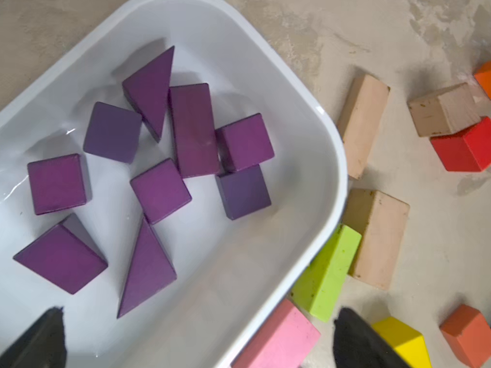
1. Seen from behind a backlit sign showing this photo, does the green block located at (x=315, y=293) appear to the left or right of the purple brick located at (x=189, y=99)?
left
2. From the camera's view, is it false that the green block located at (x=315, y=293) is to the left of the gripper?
yes
